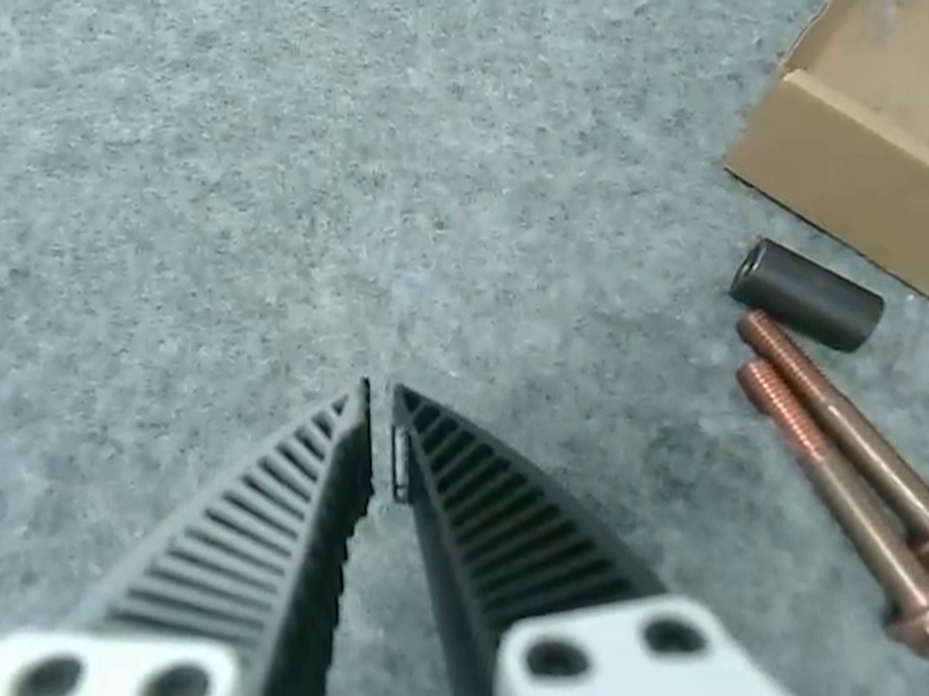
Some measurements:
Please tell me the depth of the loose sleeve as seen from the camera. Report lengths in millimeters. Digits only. 183
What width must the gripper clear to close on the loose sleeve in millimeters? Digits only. 17
